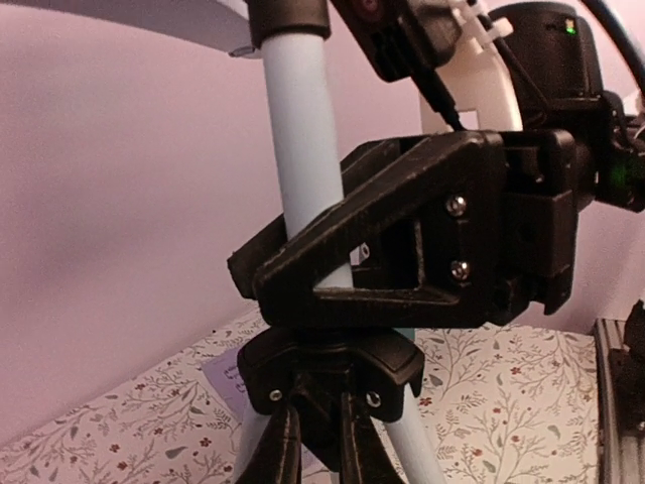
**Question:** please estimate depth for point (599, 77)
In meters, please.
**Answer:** Roughly 0.139 meters.

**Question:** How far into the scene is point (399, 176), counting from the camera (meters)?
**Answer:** It's about 0.094 meters away.

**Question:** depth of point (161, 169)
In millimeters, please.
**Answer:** Maybe 579 millimeters.

